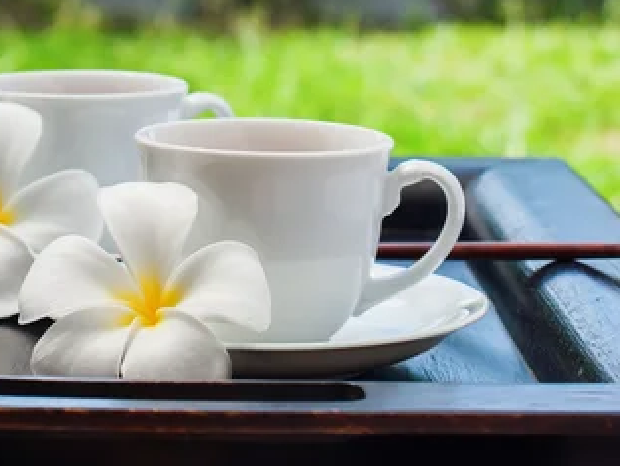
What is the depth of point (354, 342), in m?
0.948
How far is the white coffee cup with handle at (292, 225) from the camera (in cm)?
94.7
